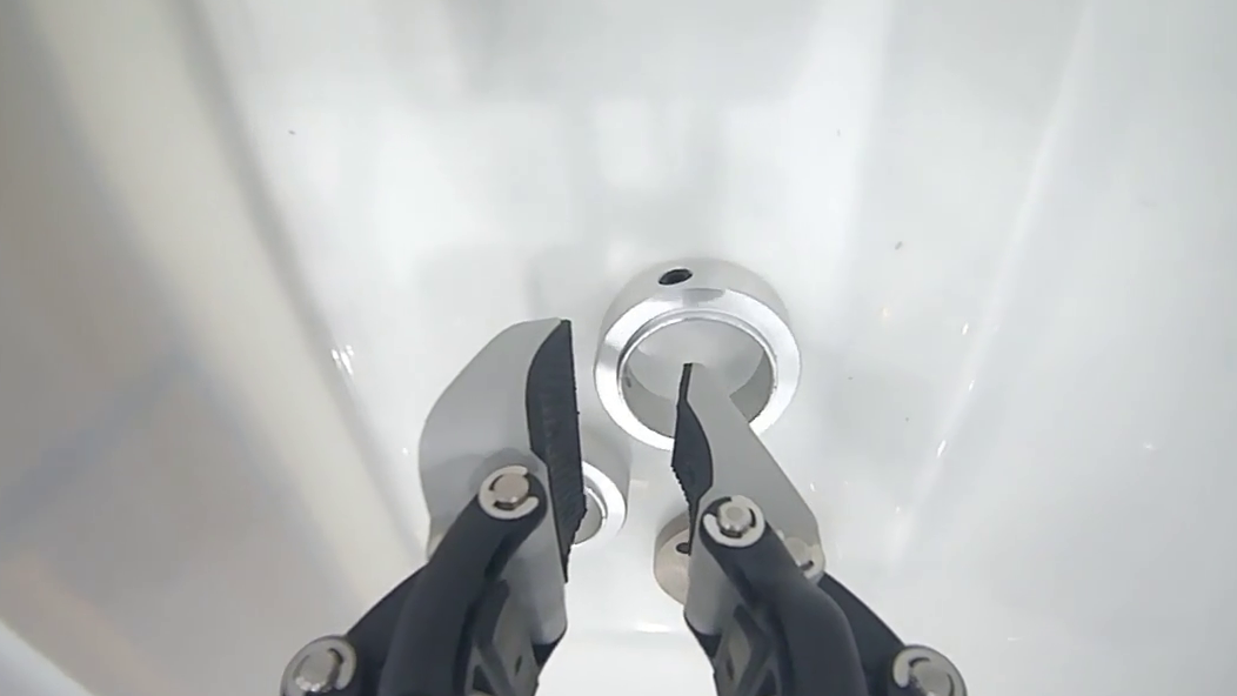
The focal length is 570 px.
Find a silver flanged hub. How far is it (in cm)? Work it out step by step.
Position in the image: (674, 314)
Edges: (595, 369), (792, 332)
Apparent size = √((792 - 595)² + (369 - 332)²) = 200 px
Real size ≈ 4.8 cm
Distance = focal length · real size / apparent size = 570 · 4.8 / 200 = 13.7 cm
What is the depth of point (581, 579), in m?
0.214
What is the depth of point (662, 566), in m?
0.195
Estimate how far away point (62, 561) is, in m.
0.120
